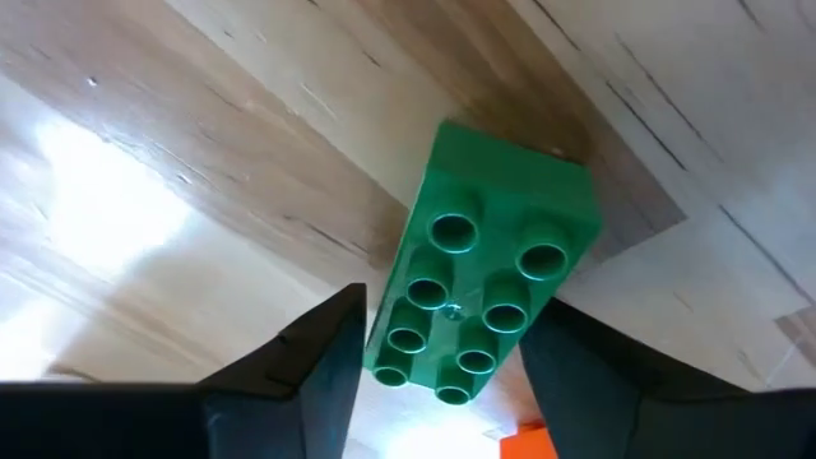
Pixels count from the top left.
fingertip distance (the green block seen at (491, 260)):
4 centimetres
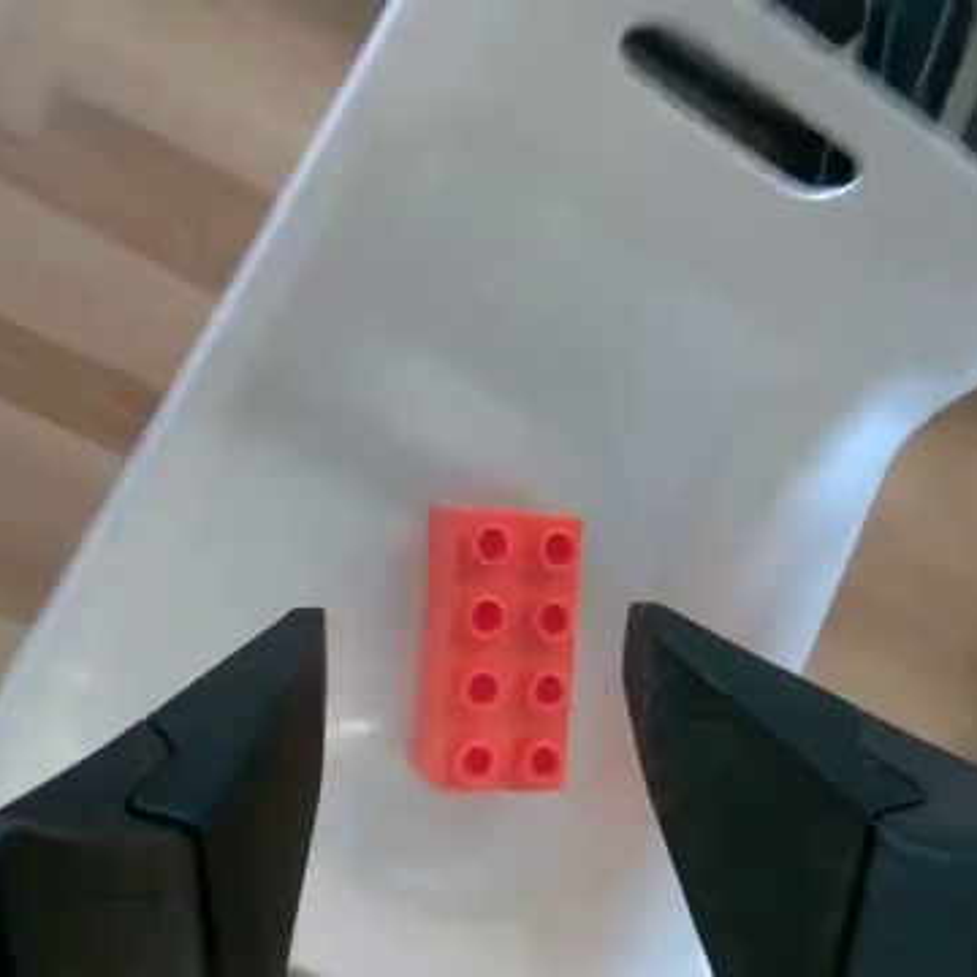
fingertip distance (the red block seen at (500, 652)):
9 centimetres
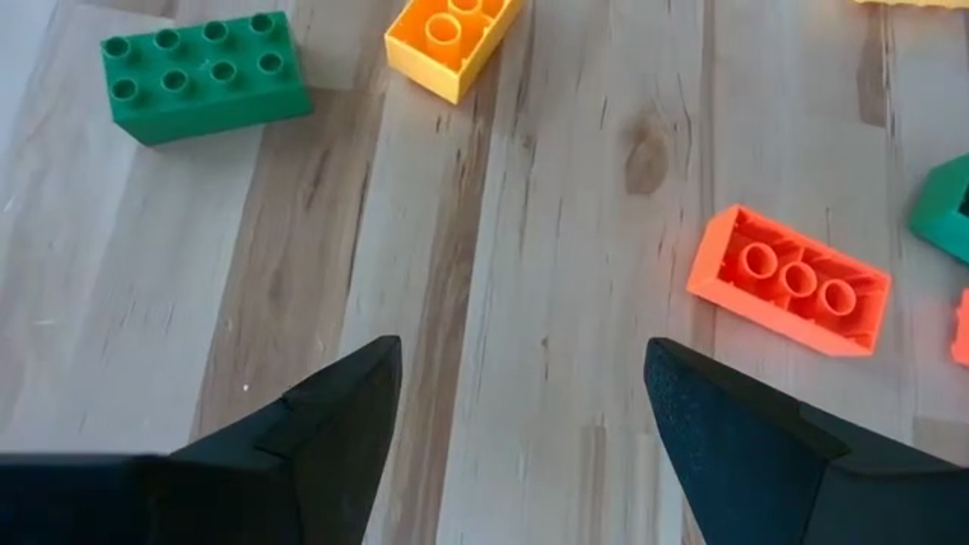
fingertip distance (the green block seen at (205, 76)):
15 centimetres
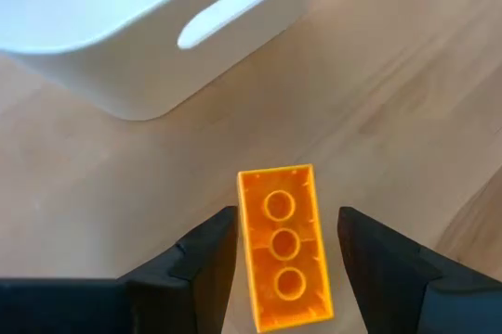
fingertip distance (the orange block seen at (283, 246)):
1 centimetre
